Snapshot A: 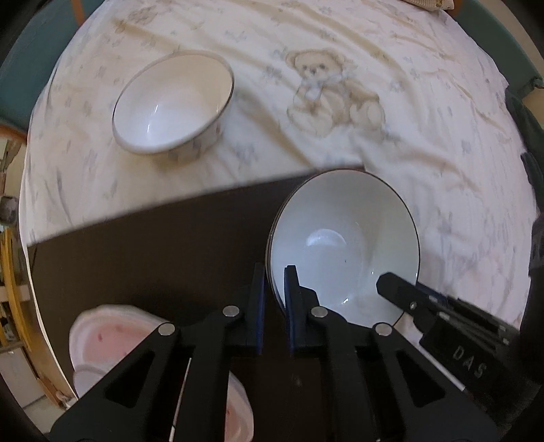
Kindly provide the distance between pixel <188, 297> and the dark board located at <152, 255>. 5.1 centimeters
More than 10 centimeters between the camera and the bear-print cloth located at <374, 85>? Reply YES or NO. YES
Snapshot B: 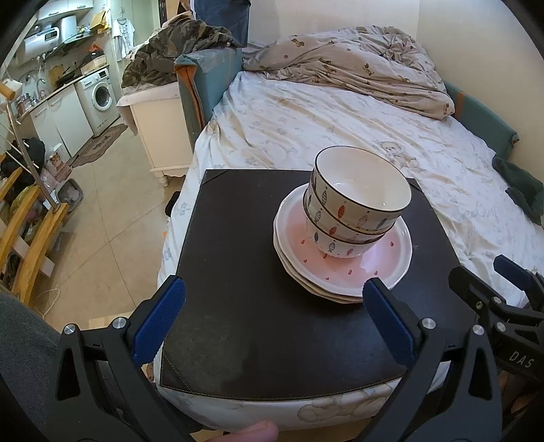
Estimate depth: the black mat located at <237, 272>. 27.3 centimeters
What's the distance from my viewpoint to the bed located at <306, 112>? 60.5 centimeters
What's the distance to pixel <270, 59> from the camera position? 99.6 centimeters
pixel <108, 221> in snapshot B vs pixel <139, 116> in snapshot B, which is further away pixel <108, 221> in snapshot B
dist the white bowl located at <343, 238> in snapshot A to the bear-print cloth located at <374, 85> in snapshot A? 18.5 centimeters
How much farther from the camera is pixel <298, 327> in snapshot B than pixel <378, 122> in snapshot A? 4.0 centimeters
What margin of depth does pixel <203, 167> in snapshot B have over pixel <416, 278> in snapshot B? 15.5 centimeters
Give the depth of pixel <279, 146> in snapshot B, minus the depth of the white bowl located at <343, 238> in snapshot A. 32.9 centimeters
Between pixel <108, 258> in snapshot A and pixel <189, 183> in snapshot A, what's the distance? 12.0 centimeters
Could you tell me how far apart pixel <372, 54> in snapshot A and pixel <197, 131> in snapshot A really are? 25.4 centimeters
